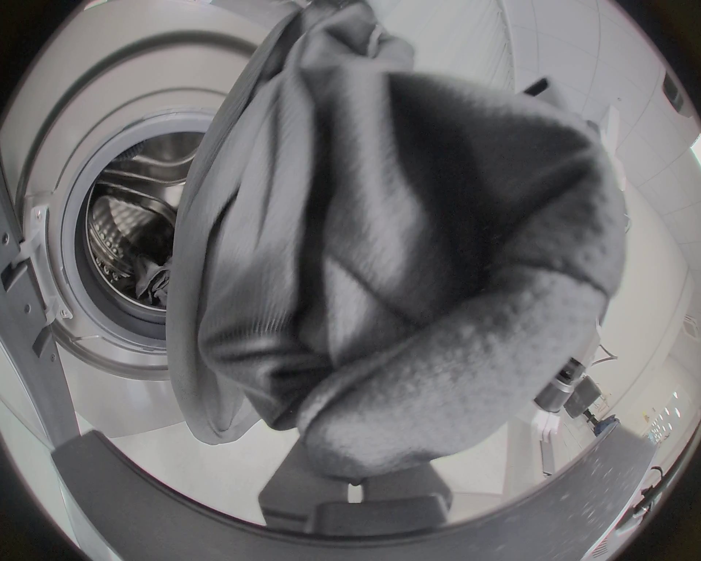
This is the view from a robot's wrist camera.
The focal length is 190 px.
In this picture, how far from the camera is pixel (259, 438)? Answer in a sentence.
From the lens, pixel (259, 438) is about 15.1 inches away.
